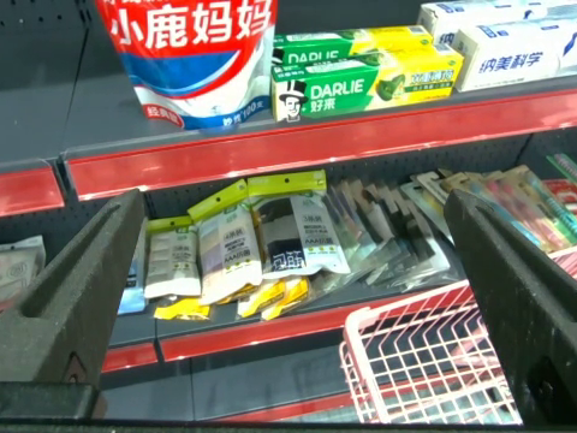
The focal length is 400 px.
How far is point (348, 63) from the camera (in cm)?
35.4
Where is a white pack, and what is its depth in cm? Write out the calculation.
Position in the image: (171, 274)
Edge pixels: (148, 259), (196, 255)
Size in pixels = sqrt((196 - 148)^2 + (259 - 255)^2) = 48 px
Physical size: about 8.4 cm
Distance from the camera = focal length * physical size / size in pixels = 400 * 8.4 / 48 = 70.0 cm
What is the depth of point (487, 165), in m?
0.883
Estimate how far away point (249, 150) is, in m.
0.364
